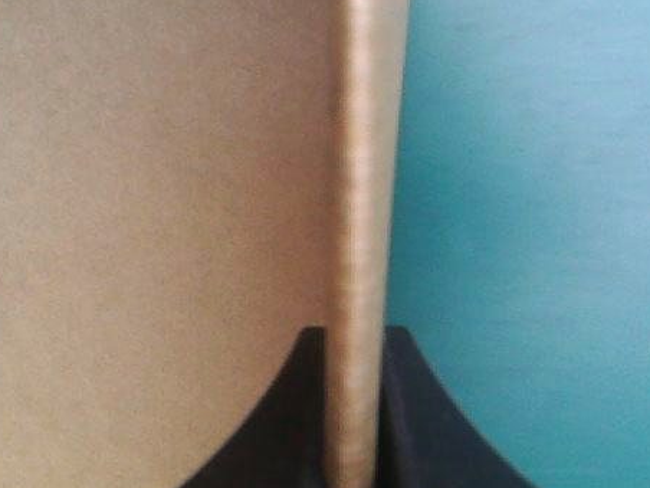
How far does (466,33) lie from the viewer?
6.81 inches

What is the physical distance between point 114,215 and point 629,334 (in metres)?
0.139

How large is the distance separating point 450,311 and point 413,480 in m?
0.122

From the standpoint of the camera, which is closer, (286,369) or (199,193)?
(286,369)

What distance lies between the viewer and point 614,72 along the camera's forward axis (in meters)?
0.171

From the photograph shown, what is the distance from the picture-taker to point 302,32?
0.545 ft

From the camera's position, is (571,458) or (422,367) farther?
(571,458)

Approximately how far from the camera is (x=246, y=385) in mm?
197

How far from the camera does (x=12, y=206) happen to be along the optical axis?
191 mm

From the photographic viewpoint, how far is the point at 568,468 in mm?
203

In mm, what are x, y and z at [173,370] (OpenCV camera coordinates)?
(-41, 34, 199)

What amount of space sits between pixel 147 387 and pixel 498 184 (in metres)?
0.110

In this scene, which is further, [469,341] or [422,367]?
[469,341]

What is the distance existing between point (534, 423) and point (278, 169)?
3.97 inches

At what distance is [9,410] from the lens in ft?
0.692

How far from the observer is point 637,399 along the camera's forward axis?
195 millimetres

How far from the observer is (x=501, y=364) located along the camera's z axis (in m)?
0.198

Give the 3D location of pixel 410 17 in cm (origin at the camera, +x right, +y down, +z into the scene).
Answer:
(2.1, -5.6, 17.3)

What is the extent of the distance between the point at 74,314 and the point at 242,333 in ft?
0.153

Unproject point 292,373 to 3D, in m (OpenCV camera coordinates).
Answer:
(-0.005, 0.018, 0.102)

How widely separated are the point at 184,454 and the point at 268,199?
0.258 feet
